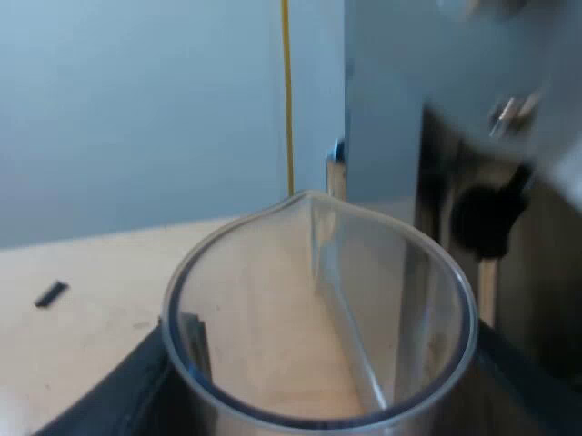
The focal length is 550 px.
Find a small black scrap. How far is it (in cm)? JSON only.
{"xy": [45, 300], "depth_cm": 46.7}
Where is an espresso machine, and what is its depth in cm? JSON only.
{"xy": [459, 147], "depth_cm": 21.0}
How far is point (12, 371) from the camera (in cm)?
40.4
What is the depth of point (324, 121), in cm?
98.9
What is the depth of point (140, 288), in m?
0.476
